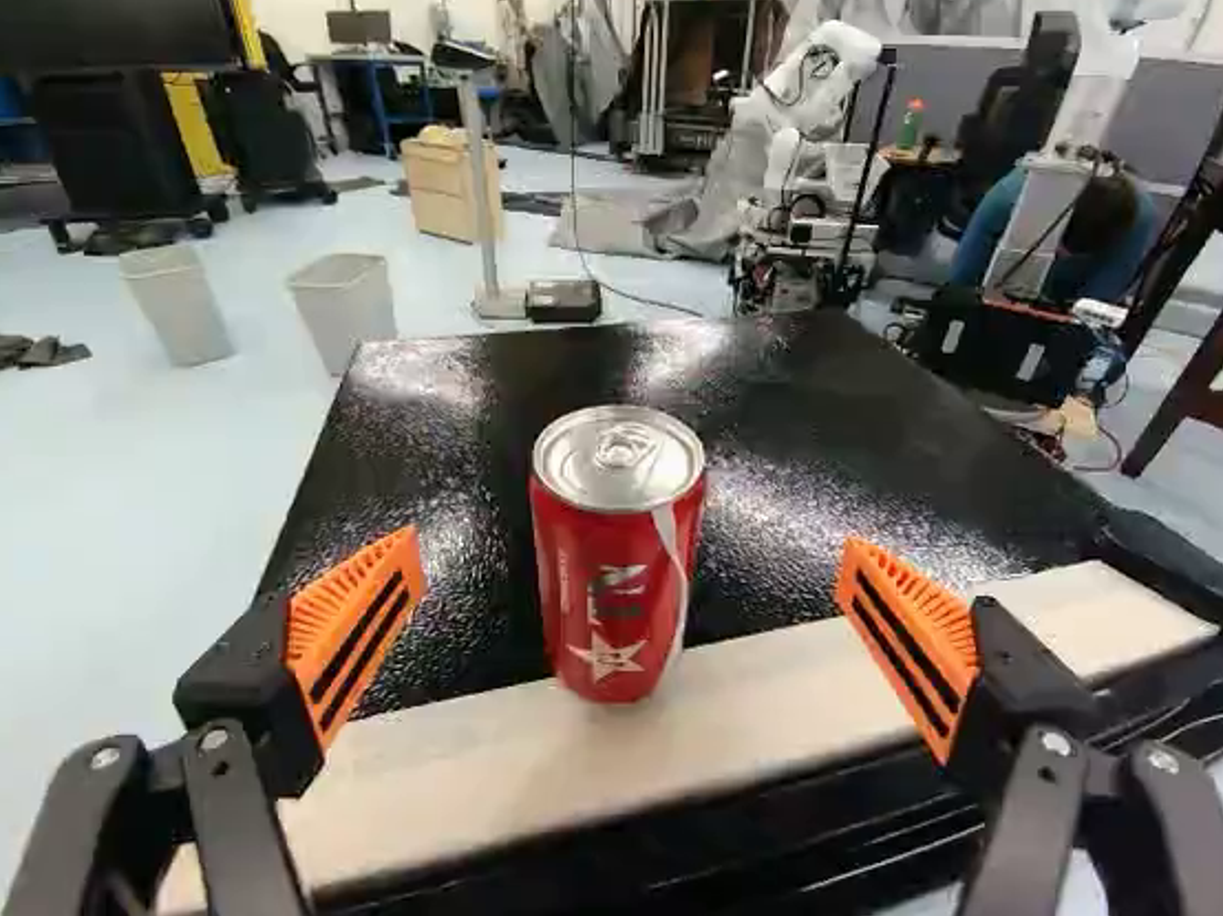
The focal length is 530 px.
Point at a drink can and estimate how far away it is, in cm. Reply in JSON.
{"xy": [590, 592], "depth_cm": 17.5}
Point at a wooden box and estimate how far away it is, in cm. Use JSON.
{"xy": [444, 182], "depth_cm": 324.2}
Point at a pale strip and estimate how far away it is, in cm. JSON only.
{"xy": [458, 767], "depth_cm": 19.4}
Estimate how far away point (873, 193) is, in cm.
217.8
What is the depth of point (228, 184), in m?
3.987
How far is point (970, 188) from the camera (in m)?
2.271
